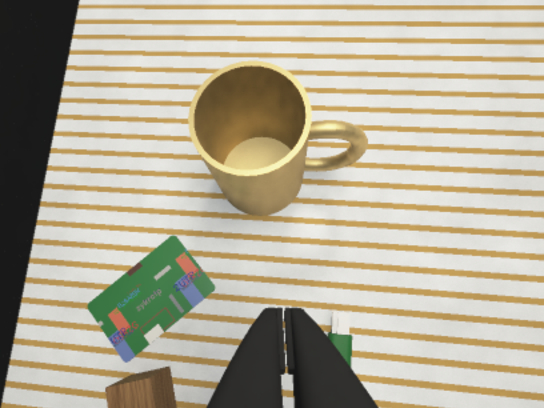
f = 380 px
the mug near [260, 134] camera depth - 29.3 cm
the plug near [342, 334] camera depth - 25.4 cm
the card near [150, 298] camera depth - 27.5 cm
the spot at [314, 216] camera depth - 28.6 cm
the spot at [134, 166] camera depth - 30.1 cm
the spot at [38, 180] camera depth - 74.6 cm
